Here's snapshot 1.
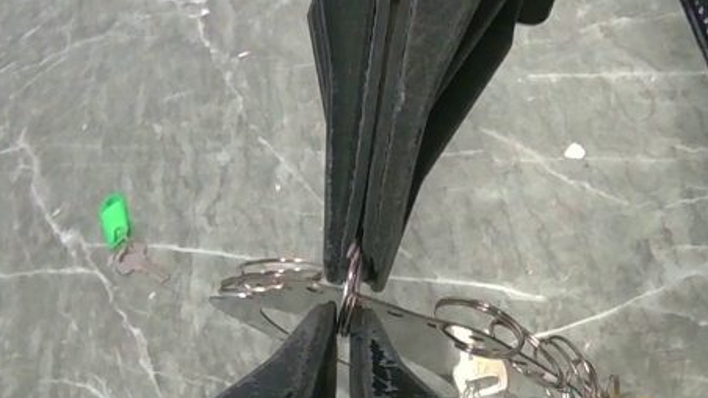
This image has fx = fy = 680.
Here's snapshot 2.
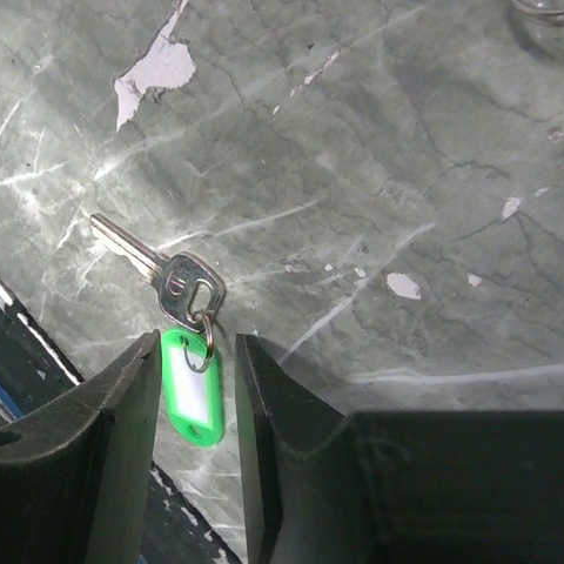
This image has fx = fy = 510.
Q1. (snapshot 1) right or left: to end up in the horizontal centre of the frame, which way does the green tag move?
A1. Right

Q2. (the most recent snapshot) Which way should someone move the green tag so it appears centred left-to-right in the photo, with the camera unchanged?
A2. Right

